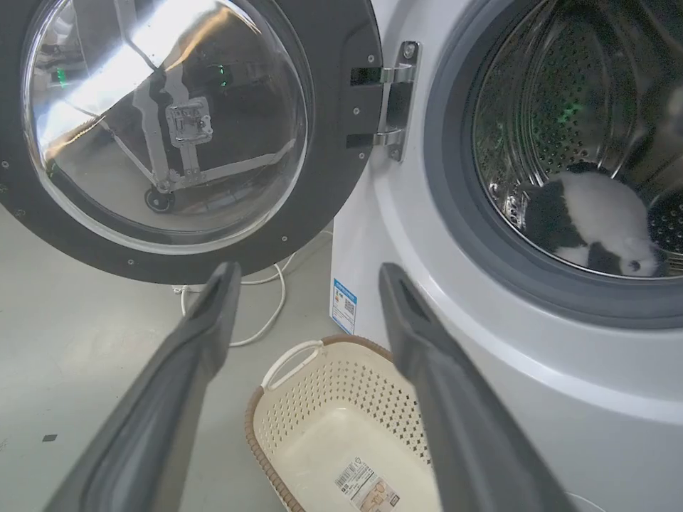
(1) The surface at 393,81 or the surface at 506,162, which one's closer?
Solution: surface at 393,81
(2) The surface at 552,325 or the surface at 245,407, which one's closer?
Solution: surface at 552,325
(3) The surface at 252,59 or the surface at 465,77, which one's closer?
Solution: surface at 252,59
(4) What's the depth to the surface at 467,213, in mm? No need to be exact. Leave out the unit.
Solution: 452
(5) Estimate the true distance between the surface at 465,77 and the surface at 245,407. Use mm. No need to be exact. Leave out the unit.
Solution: 597
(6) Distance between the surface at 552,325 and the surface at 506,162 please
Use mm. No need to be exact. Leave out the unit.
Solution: 273
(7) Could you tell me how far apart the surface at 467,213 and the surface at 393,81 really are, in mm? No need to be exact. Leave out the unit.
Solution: 184
